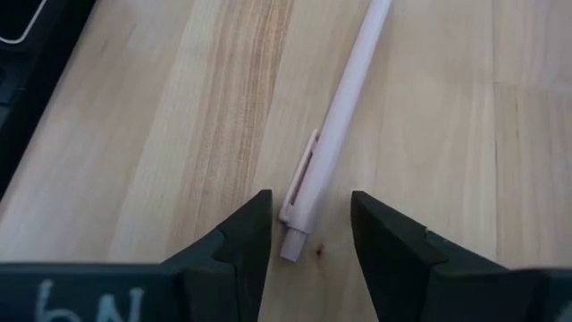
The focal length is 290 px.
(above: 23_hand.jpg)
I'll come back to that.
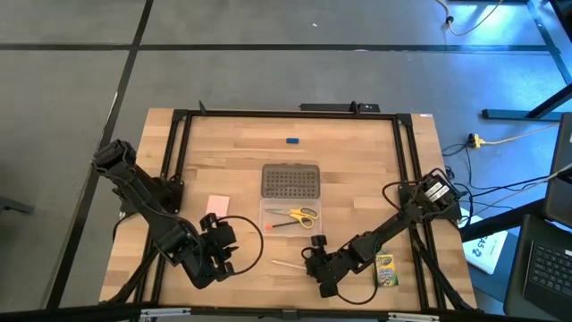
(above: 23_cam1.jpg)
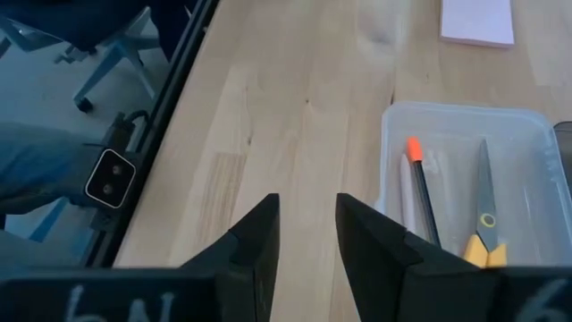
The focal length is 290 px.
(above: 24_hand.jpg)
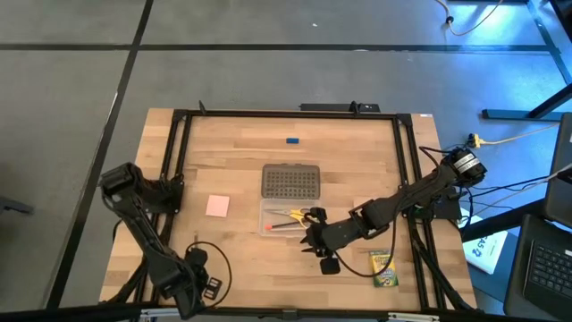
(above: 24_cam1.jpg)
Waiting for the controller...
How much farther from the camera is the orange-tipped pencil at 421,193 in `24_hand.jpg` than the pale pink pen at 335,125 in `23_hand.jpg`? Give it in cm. 13.5 centimetres.
